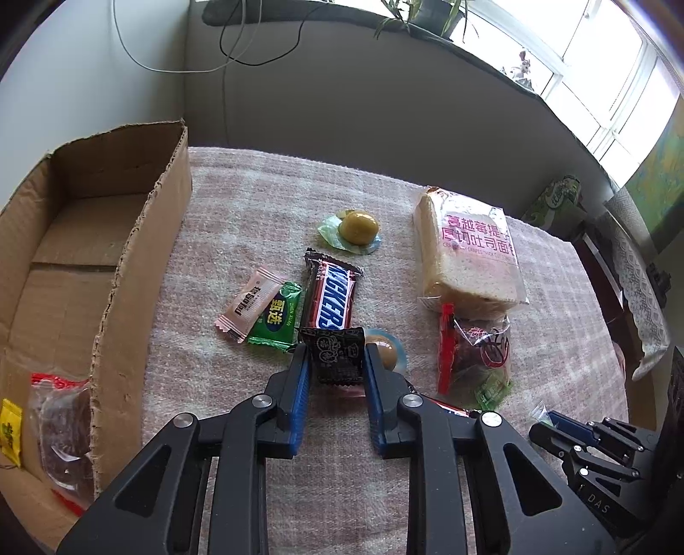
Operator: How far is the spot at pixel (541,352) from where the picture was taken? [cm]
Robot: Depth: 19.5 cm.
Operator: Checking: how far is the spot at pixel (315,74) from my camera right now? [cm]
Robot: Approximately 43.4 cm.
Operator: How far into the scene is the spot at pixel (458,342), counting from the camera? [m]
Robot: The spot at pixel (458,342) sits about 0.146 m away.
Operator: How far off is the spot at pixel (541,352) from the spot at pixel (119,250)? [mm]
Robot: 370 mm or so.
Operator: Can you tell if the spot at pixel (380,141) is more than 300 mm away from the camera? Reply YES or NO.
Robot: YES
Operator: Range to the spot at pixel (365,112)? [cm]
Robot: Maybe 51.8 cm.
